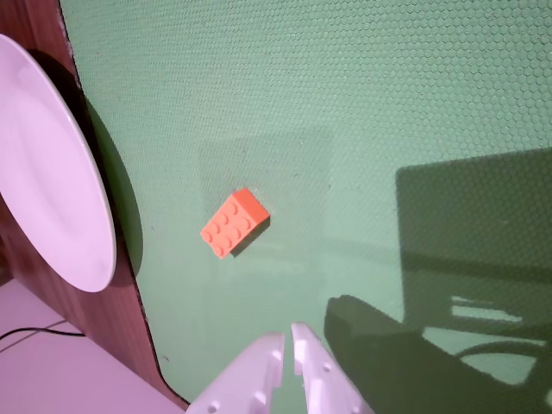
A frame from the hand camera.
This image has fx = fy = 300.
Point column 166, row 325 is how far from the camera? 236 millimeters
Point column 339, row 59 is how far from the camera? 94 millimeters
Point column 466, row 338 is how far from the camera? 101 millimeters
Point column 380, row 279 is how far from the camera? 112 millimeters
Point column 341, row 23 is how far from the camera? 90 millimeters
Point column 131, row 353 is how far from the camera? 311 millimeters
